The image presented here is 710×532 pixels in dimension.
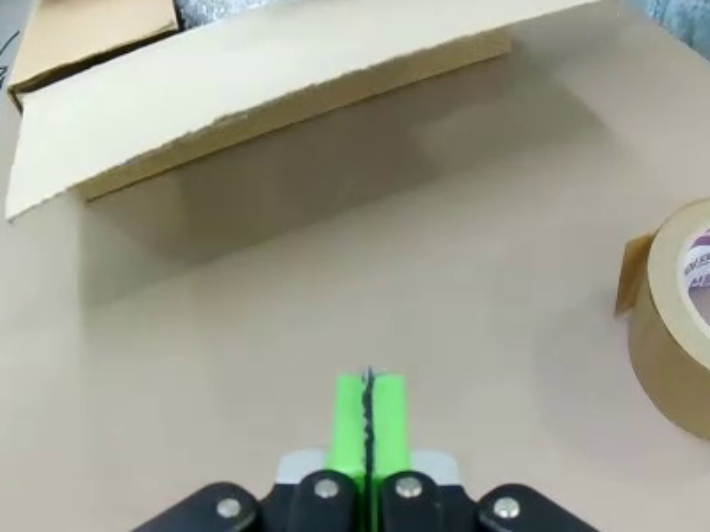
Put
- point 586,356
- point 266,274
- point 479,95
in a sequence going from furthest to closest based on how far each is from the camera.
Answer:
point 479,95 > point 266,274 > point 586,356

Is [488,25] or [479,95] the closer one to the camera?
[488,25]

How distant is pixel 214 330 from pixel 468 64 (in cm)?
28.1

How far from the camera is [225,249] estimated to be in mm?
378

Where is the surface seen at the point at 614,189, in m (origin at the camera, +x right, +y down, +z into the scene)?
(0.156, -0.045, 0.358)

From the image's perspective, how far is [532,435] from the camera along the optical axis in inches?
10.61

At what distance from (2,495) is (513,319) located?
28.3 cm

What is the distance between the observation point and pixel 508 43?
0.466m

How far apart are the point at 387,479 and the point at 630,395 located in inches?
8.00

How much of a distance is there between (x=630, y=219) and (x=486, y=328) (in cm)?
11.3

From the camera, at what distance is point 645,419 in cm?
26.3

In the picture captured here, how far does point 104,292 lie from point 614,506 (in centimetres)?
30.7

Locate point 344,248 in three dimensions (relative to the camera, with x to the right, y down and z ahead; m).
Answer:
(-0.006, -0.010, 0.362)

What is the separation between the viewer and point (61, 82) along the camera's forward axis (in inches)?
14.13

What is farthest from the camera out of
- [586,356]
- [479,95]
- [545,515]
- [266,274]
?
[479,95]

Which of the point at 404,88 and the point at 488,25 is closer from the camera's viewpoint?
the point at 488,25

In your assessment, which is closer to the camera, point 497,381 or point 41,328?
point 497,381

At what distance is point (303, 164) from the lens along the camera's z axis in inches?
16.52

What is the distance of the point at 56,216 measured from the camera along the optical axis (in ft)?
1.415

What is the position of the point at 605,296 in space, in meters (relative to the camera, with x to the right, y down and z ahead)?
(0.129, 0.016, 0.311)

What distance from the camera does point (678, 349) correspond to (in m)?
0.233

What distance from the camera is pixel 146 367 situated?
0.329 m

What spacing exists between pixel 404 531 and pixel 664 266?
21.0 centimetres
